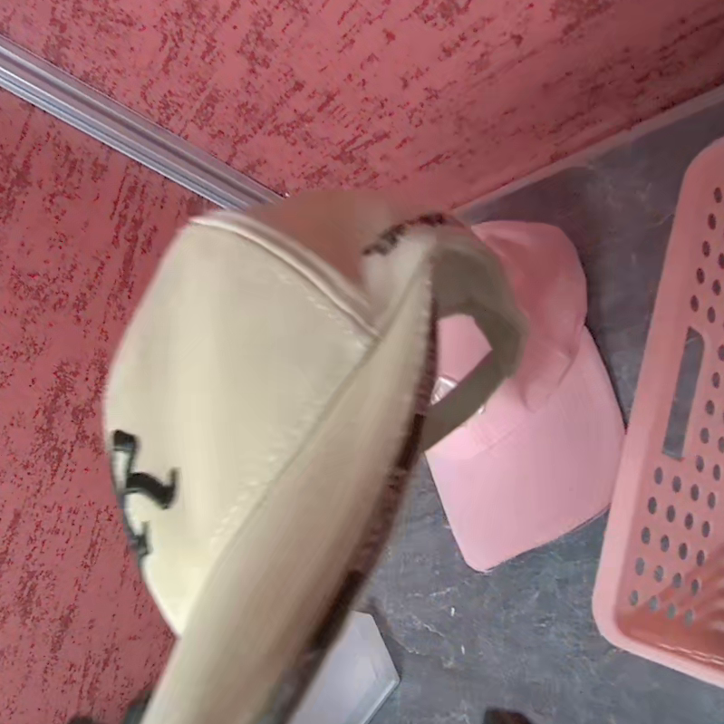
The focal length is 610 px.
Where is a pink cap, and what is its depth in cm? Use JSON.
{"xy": [524, 469], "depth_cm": 42.9}
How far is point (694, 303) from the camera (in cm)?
33.1
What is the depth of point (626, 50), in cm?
44.8
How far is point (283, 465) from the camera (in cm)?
15.4
